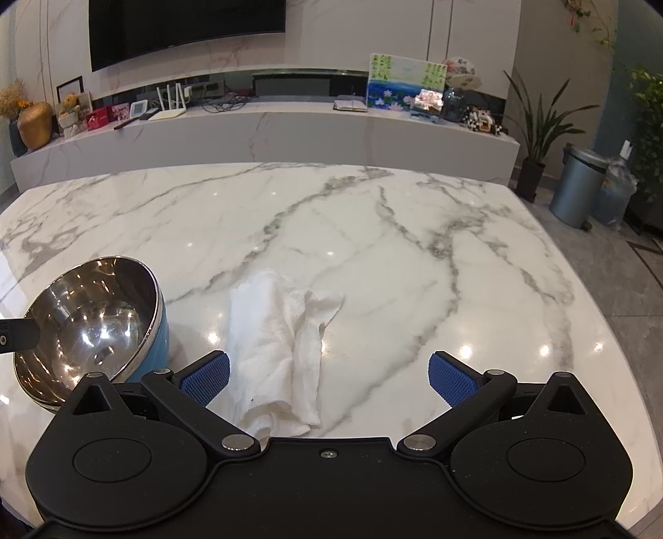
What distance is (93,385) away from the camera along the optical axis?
0.219 feet

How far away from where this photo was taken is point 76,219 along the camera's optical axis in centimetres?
37.1

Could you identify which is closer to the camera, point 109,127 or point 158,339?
point 158,339

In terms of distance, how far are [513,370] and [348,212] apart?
0.872ft

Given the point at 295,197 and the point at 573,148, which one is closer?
the point at 295,197

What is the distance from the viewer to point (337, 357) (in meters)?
0.232

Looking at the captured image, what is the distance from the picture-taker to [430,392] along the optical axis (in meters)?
0.211

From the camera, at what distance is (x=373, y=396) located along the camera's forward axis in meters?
0.208

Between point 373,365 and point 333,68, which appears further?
point 333,68

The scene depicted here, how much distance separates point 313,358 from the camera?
0.229 metres

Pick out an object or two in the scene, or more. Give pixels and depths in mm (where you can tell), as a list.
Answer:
- router [170, 112]: 1299 mm
- long ledge [290, 132]: 1290 mm
- painting [404, 82]: 1288 mm
- gold vase [35, 124]

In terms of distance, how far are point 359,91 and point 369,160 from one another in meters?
0.428

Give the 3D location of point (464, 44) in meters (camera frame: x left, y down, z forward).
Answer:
(-0.682, -1.188, 1.122)

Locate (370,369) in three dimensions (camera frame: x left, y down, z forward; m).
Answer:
(-0.031, 0.067, 0.225)

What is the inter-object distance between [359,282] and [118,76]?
1990mm

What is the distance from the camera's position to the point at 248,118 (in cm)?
124.7

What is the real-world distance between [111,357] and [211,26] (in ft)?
5.223

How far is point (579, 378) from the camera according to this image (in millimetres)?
211
